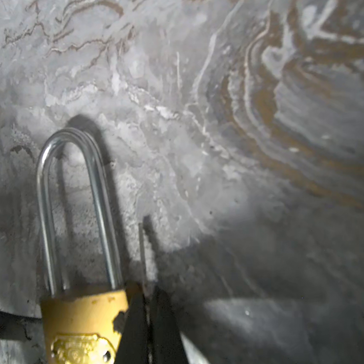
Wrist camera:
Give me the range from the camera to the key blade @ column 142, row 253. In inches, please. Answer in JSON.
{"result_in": 4.3}
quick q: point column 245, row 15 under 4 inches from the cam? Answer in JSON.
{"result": true}
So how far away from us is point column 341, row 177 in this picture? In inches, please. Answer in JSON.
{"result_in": 2.7}
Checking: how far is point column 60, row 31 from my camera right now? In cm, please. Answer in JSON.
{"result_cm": 13.6}
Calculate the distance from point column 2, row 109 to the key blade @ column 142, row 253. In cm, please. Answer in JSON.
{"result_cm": 16.7}
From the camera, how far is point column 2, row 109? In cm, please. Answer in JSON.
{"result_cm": 18.9}
